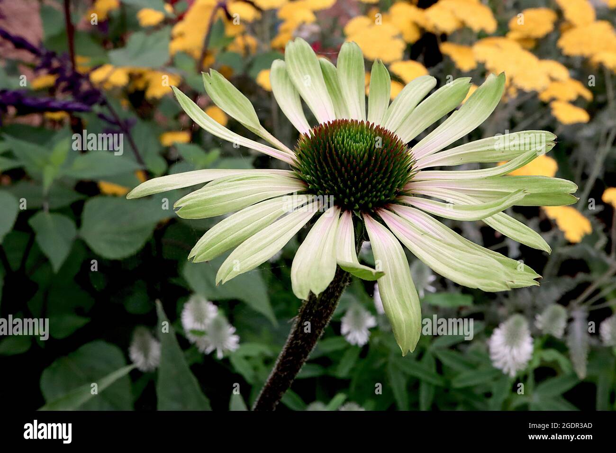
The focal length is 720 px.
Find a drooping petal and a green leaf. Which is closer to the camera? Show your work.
Drooping petal: at (193, 179), depth ≈ 16.9 cm
Green leaf: at (176, 373), depth ≈ 21.2 cm
Comparison: 16.9 < 21.2
Answer: drooping petal
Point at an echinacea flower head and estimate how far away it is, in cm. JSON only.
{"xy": [367, 180], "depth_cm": 18.5}
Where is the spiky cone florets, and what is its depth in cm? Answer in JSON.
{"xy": [353, 164], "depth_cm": 19.9}
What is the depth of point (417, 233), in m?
0.170
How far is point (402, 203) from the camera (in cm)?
18.6
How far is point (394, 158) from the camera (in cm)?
19.2
